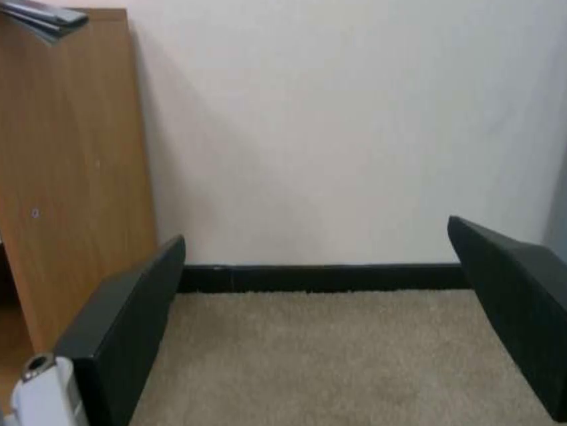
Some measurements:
(1) Range to point (175, 328), in m? Roughly is fine.
Solution: ~0.68 meters.
(2) Along the viewing direction, how far away is the dark skirting board seen at (319, 276), in m? Roughly is fine.
Solution: ~0.75 meters.
(3) Between the dark skirting board seen at (319, 276) and point (175, 328), how far is it, in m? Roughly is fine.
Solution: ~0.32 meters.
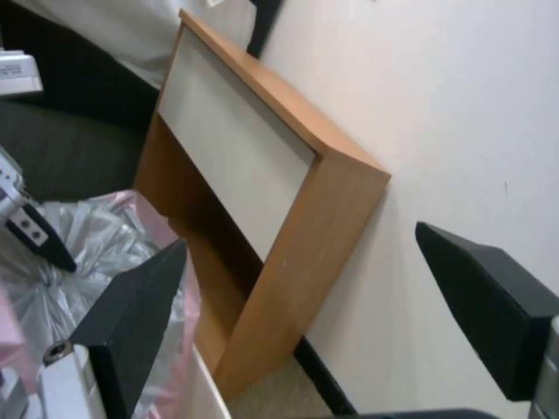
(4) Range to point (283, 22), in m? Roughly is fine.
Solution: ~0.83 meters.
(5) Along the viewing direction, how far away is the orange-brown wooden counter seen at (326, 192), in m? Roughly is fine.
Solution: ~0.44 meters.
(6) Between point (36, 139) and the orange-brown wooden counter seen at (326, 192), how far is it, in m? Roughly is fine.
Solution: ~0.55 meters.
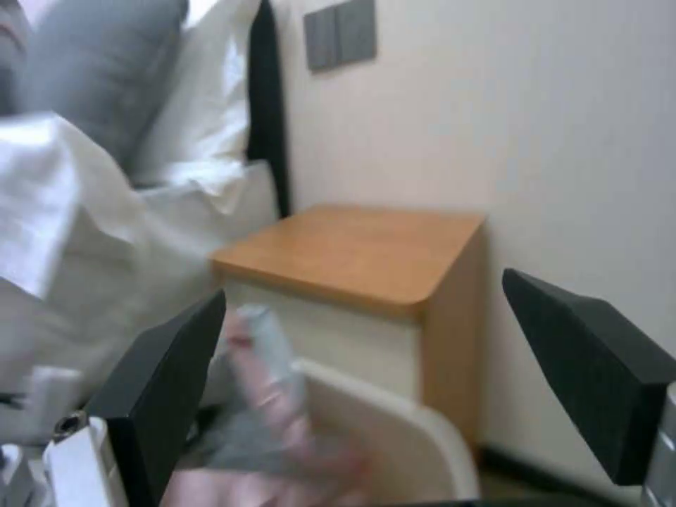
(7) Range to point (504, 53), in m? Roughly is fine.
Solution: ~0.59 meters.
(8) Along the viewing direction, how far away is point (135, 250), in m? Roughly is fine.
Solution: ~0.45 meters.
(9) Between point (62, 177) and point (504, 53), how far is it, in m? Roughly is fine.
Solution: ~0.66 meters.
